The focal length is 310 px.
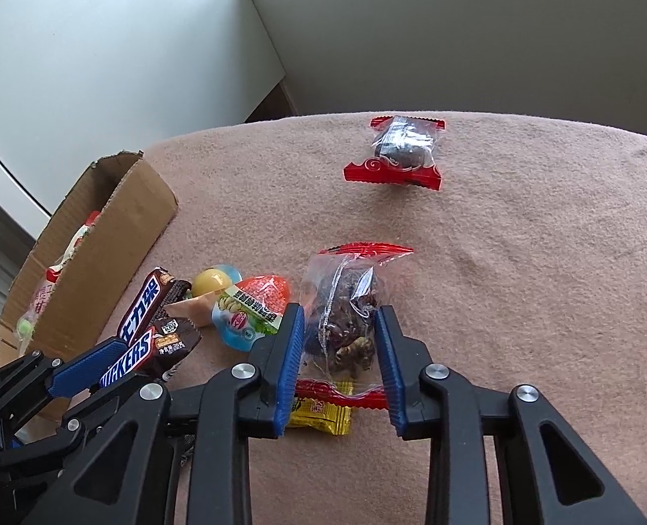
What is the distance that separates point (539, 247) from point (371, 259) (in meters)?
0.091

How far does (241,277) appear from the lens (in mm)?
188

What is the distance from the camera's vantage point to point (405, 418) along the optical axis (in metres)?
0.069

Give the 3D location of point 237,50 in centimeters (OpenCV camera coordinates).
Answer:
(-18.9, -44.3, 51.6)

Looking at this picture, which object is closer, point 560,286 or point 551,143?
point 560,286

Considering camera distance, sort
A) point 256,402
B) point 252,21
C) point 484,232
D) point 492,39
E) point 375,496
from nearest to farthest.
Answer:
point 256,402
point 375,496
point 484,232
point 492,39
point 252,21

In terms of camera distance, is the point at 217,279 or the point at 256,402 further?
the point at 217,279

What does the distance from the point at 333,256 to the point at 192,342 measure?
0.083m

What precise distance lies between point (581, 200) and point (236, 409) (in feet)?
0.651

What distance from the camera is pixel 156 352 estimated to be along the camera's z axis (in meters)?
0.127

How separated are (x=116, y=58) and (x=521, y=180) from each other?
20.93 inches

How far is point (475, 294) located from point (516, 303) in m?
0.022

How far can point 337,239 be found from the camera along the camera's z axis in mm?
178

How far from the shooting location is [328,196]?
198 mm

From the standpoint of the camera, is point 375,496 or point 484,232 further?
point 484,232

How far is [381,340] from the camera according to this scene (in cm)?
10.3

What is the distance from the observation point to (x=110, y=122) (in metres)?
0.340

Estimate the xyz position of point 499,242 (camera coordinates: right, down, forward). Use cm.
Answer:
(9.2, -0.9, 14.2)

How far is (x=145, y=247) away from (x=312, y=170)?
0.157 meters

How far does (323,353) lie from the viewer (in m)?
0.121

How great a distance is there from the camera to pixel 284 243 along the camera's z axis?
0.628ft

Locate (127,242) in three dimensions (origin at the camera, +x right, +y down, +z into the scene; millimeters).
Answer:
(-161, -13, 214)

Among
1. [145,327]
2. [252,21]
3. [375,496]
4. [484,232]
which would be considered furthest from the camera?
[252,21]
